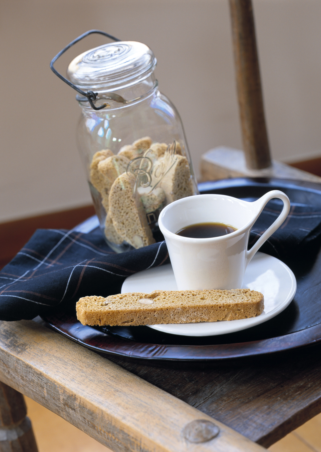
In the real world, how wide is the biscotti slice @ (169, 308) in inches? Around 1.0 inches.
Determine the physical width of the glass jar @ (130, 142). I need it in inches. Around 3.9 inches.
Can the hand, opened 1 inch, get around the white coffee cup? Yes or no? No.
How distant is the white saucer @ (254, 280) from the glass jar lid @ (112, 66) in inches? Around 9.0 inches.
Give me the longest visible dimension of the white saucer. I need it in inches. Around 5.7 inches.
